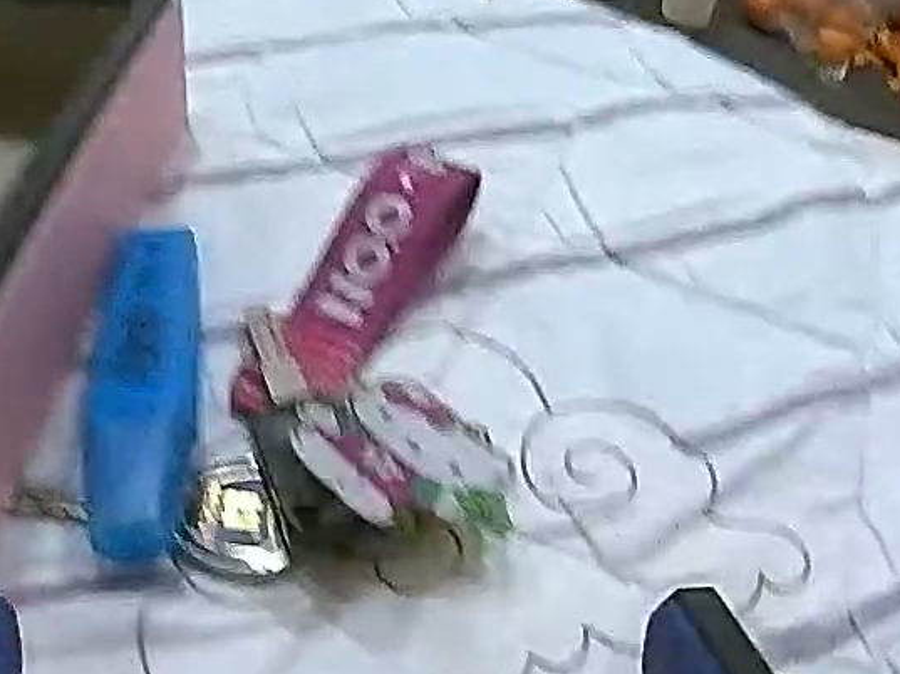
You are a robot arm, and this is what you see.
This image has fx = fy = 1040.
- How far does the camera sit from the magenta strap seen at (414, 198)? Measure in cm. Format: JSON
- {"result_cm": 27.1}
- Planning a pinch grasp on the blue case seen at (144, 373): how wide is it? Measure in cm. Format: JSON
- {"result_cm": 2.5}
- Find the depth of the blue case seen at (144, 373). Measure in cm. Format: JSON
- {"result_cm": 23.2}
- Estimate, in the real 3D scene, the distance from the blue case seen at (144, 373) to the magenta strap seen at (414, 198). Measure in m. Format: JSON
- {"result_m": 0.087}
